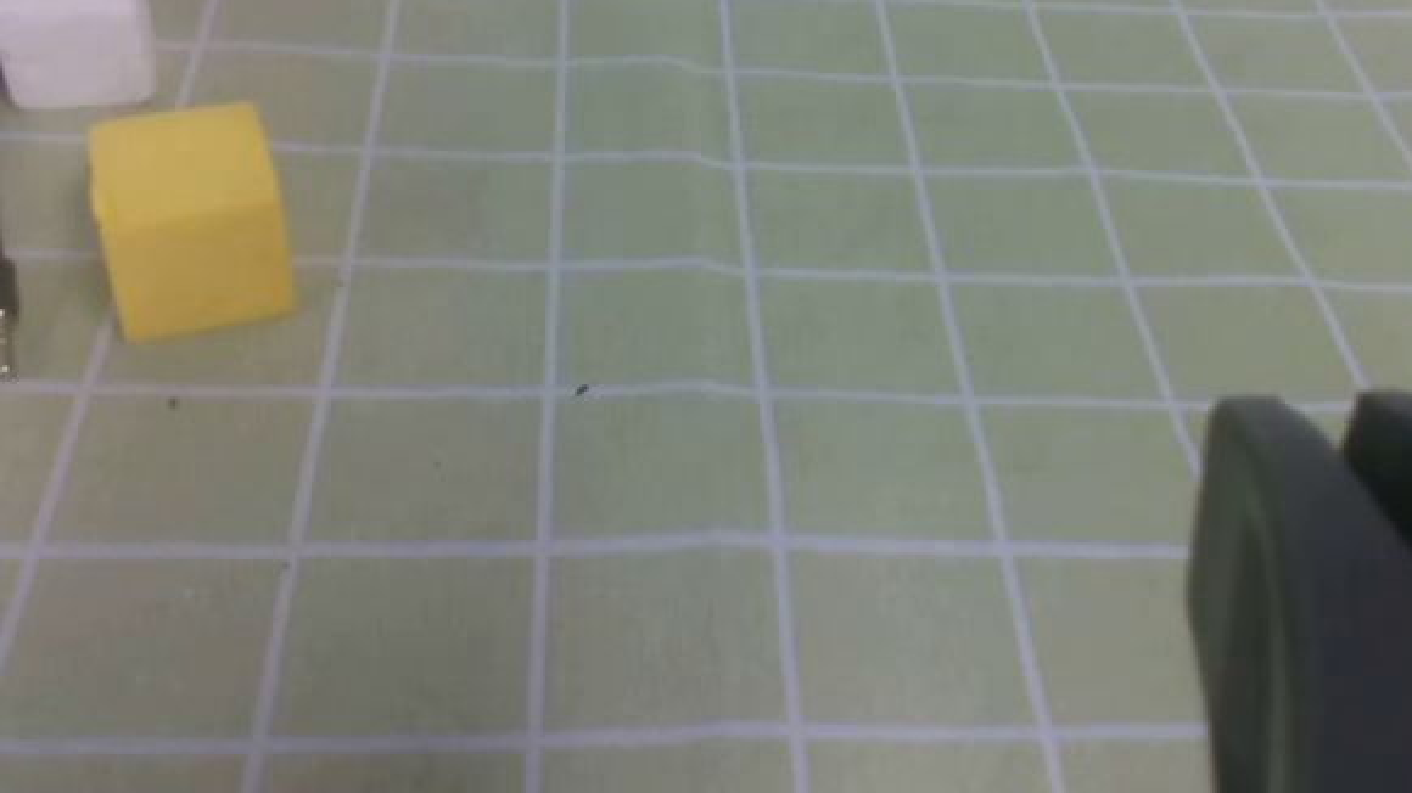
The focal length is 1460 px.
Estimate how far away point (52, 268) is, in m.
0.34
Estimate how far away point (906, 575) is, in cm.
30.6
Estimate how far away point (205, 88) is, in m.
0.39
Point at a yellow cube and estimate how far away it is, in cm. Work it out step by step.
Position in the image: (186, 195)
Edges: (168, 112), (211, 326)
Apparent span = √((211 − 168)² + (326 − 112)²) = 218 px
True span ≈ 4.8 cm
Depth = focal length × true span ÷ apparent span = 1460 × 4.8 ÷ 218 = 32.1 cm
